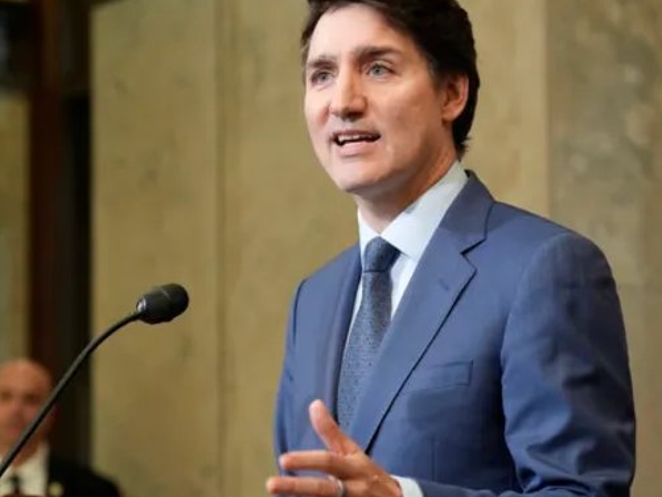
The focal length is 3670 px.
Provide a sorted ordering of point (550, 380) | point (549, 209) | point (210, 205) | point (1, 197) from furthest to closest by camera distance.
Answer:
1. point (1, 197)
2. point (210, 205)
3. point (549, 209)
4. point (550, 380)

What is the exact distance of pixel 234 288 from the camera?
12.4 meters

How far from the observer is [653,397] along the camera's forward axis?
995 centimetres

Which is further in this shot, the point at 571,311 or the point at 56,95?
the point at 56,95

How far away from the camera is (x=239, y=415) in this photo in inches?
485

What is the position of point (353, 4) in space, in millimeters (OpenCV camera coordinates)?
(34, -366, 5521)

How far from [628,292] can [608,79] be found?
1.97ft

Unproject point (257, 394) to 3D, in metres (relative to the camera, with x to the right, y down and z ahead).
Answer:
(-0.24, 0.48, 12.14)

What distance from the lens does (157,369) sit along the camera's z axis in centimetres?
1307

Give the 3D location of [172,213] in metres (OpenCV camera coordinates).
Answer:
(-0.56, -0.12, 13.04)

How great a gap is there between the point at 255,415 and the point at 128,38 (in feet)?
6.58

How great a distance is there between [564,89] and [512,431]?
200 inches

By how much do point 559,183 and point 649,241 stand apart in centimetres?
36

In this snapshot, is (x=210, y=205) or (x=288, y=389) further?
(x=210, y=205)

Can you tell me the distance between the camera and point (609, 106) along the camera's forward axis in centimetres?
1012

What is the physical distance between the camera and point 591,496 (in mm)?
4842

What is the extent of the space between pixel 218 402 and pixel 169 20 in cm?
153

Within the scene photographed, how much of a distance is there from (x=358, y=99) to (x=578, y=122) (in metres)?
4.67

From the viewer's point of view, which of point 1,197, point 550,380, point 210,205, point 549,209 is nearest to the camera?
point 550,380

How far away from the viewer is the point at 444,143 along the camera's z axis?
5.60m

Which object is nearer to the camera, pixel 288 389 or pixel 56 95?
pixel 288 389

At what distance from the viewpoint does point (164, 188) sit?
1313cm

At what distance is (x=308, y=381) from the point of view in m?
5.58
